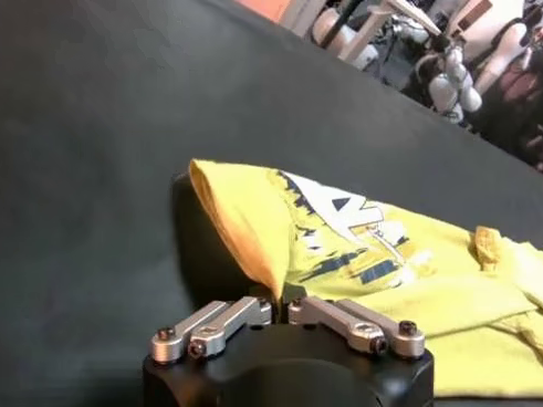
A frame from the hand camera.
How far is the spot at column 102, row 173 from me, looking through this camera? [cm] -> 22.3 cm
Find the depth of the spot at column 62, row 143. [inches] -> 8.6 in
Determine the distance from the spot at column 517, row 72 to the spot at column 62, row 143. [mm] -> 3627 mm
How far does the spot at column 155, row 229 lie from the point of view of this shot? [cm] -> 22.1 cm
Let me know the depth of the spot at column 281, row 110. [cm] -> 39.2 cm
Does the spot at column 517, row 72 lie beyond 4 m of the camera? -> no
